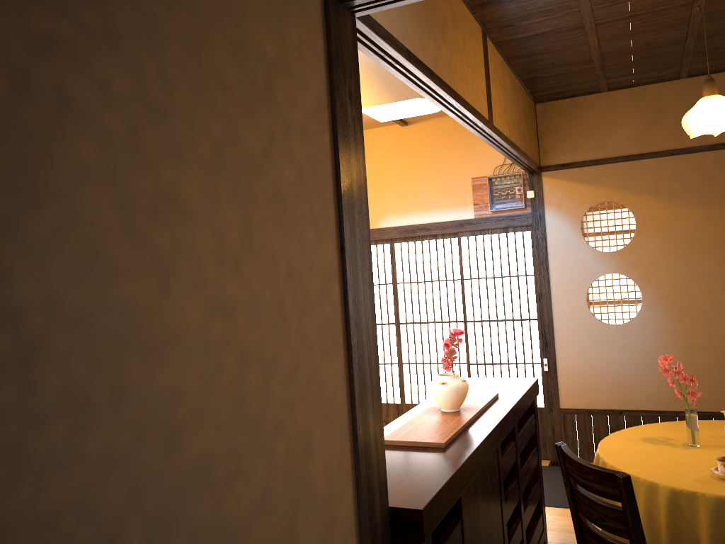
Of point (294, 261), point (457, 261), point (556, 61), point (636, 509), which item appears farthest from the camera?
point (457, 261)

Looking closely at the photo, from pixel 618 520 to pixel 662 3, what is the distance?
2764 millimetres

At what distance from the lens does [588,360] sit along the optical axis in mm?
5198

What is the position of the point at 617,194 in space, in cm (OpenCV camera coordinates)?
(207, -48, 511)

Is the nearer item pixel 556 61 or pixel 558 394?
pixel 556 61

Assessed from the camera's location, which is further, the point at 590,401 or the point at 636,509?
the point at 590,401

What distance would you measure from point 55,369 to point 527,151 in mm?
4370

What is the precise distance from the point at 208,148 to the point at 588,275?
14.9 ft

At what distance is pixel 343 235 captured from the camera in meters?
1.72

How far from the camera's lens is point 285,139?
4.91 feet

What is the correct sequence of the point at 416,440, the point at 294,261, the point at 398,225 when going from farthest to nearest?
the point at 398,225
the point at 416,440
the point at 294,261

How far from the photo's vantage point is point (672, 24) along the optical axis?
378 centimetres

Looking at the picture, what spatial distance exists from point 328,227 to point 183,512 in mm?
808

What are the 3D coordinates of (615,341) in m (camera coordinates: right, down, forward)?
(2.06, 0.71, 5.11)

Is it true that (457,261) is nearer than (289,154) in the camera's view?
No

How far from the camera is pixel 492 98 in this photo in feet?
12.3

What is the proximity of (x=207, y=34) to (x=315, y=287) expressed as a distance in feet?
2.12

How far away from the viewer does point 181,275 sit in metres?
1.12

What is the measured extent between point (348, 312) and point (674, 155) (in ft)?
13.7

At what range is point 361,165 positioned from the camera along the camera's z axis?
1861 mm

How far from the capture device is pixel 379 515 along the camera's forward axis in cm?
178

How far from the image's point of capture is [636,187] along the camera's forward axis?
16.6 ft

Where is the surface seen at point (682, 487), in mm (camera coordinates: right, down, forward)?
(1327, 968, 2599)
